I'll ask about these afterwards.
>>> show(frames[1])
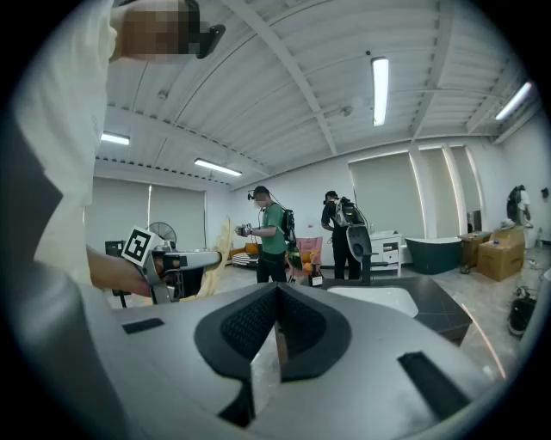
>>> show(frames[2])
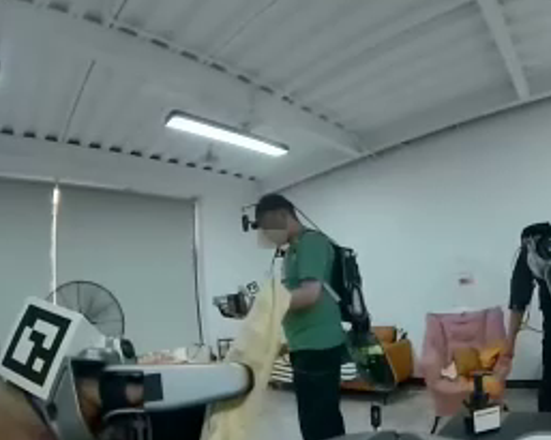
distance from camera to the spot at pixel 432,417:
206 cm
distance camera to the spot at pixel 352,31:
215 cm
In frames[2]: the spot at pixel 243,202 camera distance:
499 cm
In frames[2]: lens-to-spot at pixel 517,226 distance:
243 cm
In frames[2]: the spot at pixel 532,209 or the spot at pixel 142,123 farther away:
the spot at pixel 142,123
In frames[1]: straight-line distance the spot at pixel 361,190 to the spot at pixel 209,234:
468 cm
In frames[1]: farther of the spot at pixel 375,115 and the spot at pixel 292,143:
the spot at pixel 292,143
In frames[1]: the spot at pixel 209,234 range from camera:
410 cm
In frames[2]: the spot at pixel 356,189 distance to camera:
392 cm
